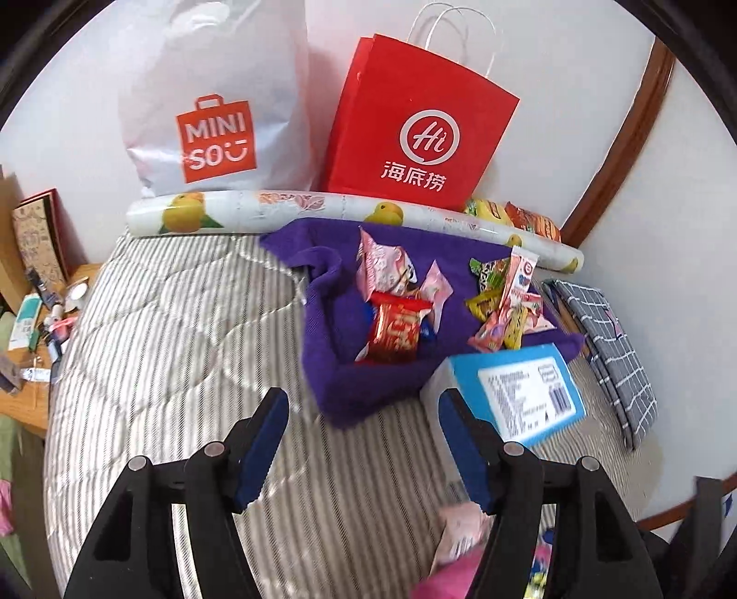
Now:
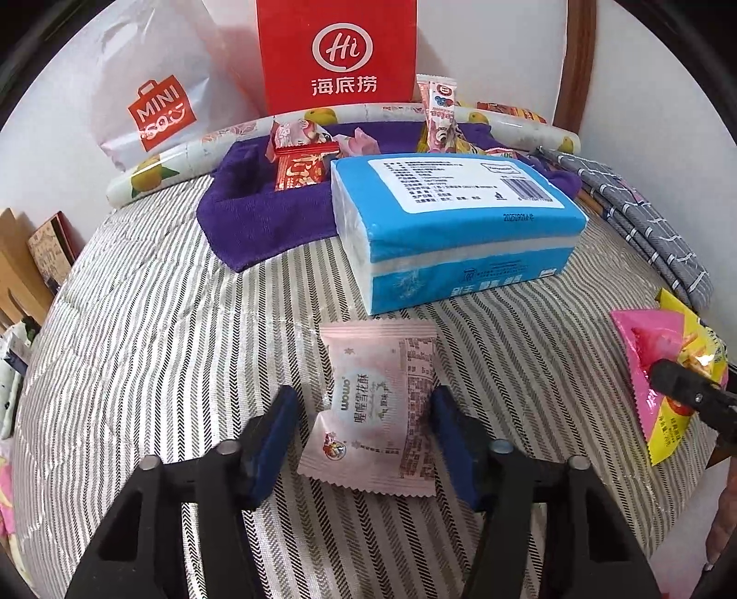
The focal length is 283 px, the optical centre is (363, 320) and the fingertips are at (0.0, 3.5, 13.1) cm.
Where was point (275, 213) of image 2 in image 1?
[386, 389]
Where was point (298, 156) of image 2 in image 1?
[398, 309]
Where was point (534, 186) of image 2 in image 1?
[563, 393]
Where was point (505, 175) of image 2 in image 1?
[550, 385]
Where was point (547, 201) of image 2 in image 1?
[568, 410]
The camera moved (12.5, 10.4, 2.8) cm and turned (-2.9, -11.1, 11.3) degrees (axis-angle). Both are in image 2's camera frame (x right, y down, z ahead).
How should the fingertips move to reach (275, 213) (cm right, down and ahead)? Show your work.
Match in image 1: (386, 389)
Lens distortion: small
With the camera's turn undone = (386, 389) rotated by (2.9, 11.1, -11.3) degrees = (454, 365)
Shift in x = 454 - 275 = 179 px
Pixels from centre = 454 - 363 = 91 px
Depth = (focal length × move right - pixels from centre × move ahead) / shift = (283 × 12.5 - 91 × 2.8) / 179 = (3537.5 - 254.8) / 179 = 3282.7 / 179 = 18.3 cm
Right of the camera ≈ -6.2 cm
Down from the camera ≈ -7.6 cm
From the fingertips = (right, down, depth) - fingertips = (-6.2, -7.6, 18.3) - (0.0, 3.5, 13.1) = (-6.2, -11.1, 5.2) cm
Between the fingers? no
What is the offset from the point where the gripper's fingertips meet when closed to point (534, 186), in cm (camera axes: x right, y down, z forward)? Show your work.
Match in image 1: (563, 393)
Lens distortion: too large to triangulate
Estimated depth ≈ 14.6 cm
Right of the camera ≈ 11.2 cm
Down from the camera ≈ -8.8 cm
From the fingertips = (right, down, depth) - fingertips = (11.2, -8.8, 14.6) - (0.0, 3.5, 13.1) = (11.2, -12.3, 1.5) cm
Between the fingers? no
